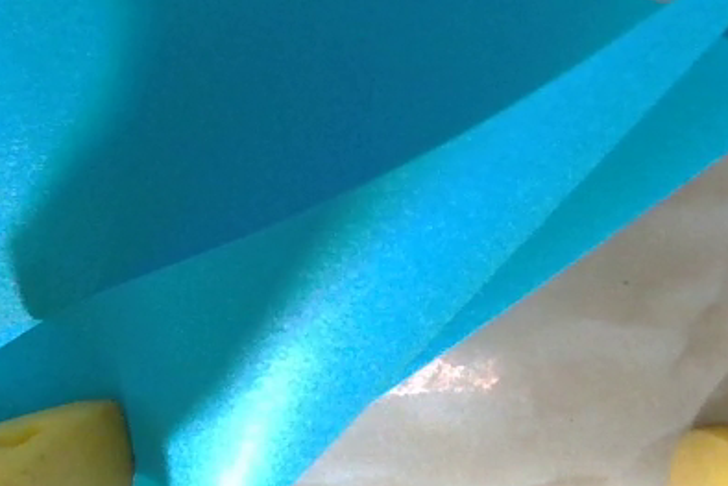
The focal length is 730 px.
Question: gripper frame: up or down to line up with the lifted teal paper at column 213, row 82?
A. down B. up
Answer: B. up

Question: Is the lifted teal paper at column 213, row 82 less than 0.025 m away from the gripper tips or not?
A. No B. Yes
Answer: A. No

